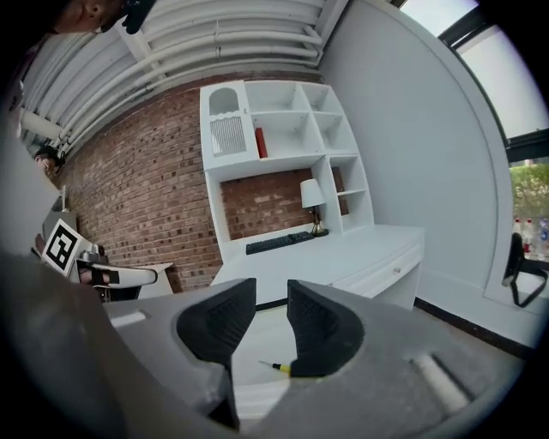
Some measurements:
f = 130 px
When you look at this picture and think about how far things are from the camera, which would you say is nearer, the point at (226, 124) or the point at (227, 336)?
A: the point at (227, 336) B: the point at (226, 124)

A

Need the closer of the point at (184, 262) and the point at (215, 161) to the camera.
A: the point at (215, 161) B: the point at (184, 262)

A

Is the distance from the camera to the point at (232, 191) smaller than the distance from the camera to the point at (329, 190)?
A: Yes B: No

B

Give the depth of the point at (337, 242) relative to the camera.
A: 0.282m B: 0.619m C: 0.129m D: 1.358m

B

